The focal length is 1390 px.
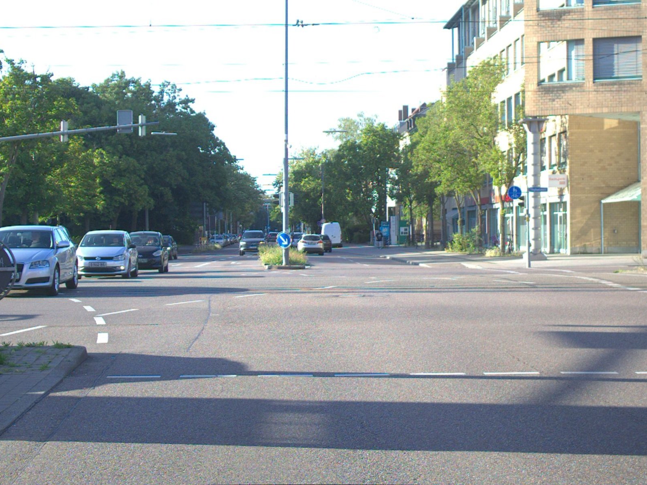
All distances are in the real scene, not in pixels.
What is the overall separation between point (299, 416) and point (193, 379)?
263cm

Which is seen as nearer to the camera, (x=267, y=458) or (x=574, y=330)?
(x=267, y=458)

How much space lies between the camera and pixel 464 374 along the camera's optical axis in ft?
42.7

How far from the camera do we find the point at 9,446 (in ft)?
29.9

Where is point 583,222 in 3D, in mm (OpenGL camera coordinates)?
(14192, 1070, -75894)

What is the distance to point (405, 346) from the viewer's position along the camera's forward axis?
15.6m

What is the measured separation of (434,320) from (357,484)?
11.2 meters

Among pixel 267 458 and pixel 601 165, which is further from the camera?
pixel 601 165

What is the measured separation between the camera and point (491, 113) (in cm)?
7732

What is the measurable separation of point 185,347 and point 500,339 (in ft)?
12.1

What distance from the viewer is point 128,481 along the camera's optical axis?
790 cm

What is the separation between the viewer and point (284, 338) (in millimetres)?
16726

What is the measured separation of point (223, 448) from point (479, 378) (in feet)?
13.5

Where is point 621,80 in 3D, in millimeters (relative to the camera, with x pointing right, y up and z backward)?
(13911, 7525, -64903)

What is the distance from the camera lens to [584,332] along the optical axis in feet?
56.6

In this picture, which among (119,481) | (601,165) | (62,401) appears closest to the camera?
(119,481)

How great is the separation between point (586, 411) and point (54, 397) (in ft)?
14.2

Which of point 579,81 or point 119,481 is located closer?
point 119,481

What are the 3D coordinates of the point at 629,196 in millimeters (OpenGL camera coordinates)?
(16083, 2424, -73137)

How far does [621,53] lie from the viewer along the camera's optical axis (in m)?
65.0

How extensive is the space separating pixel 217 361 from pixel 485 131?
217 ft

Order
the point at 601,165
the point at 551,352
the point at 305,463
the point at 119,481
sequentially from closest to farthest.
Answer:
the point at 119,481 → the point at 305,463 → the point at 551,352 → the point at 601,165

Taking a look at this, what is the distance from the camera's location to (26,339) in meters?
17.1
